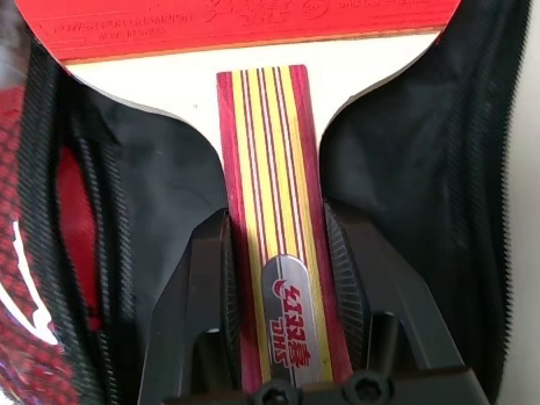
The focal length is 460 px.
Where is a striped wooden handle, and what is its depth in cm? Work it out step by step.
Location: (270, 185)
Edges: (238, 233), (323, 220)
Span in the image = √((323 − 238)² + (233 − 220)²) = 86 px
True span ≈ 2.4 cm
Depth = focal length × true span ÷ span in the image = 460 × 2.4 ÷ 86 = 12.8 cm
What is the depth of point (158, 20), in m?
0.135
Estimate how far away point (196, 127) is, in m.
0.135
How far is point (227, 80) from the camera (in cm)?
13.6
